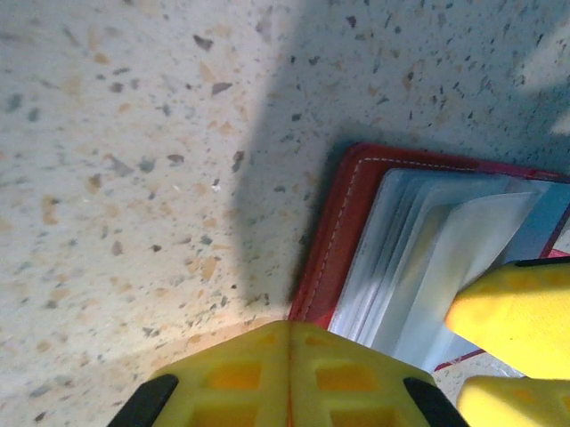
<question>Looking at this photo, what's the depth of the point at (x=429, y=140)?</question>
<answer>9.8 cm.</answer>
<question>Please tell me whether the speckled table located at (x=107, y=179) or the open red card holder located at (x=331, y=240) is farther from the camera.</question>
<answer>The open red card holder.</answer>
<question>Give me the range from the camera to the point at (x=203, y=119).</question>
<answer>Roughly 6.1 cm from the viewpoint.</answer>
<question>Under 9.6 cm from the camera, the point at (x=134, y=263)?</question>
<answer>yep</answer>
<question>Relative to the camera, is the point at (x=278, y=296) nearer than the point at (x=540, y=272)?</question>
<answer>yep</answer>
